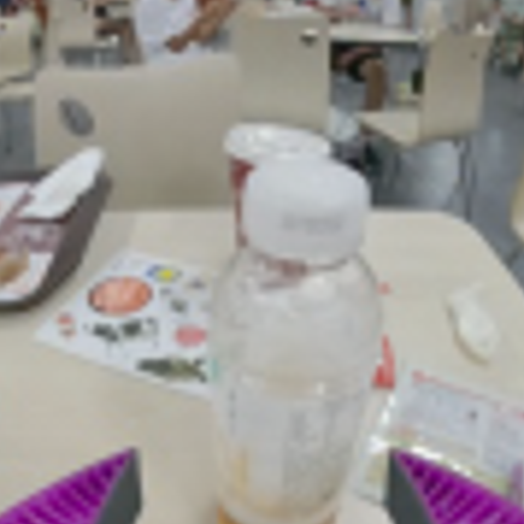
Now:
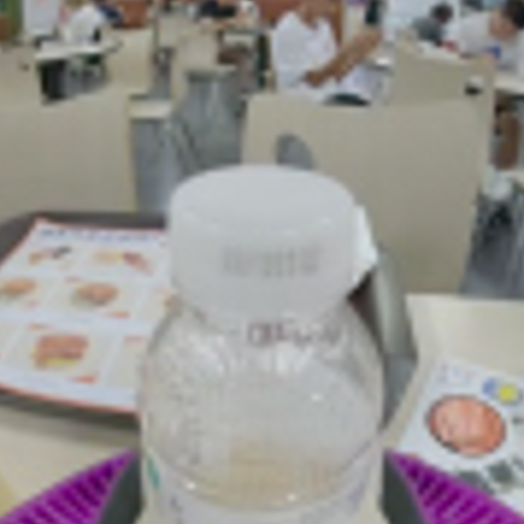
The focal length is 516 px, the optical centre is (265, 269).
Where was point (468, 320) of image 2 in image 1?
[165, 226]
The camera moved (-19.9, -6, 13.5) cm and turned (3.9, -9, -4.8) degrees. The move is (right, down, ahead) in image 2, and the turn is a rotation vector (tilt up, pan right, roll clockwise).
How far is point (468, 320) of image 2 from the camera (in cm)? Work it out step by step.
Match in image 1: (165, 226)
Lens distortion: too large to triangulate
Depth by eye ≈ 43.4 cm
